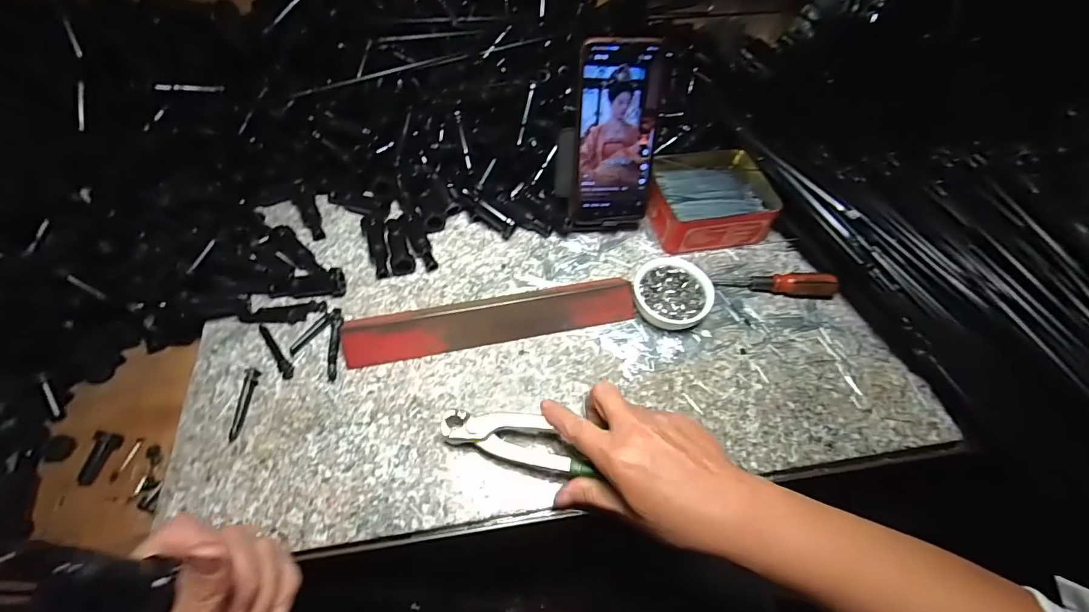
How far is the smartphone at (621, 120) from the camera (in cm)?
44.4
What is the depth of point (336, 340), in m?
0.40
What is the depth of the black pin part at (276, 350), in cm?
40.1
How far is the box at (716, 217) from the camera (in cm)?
51.1
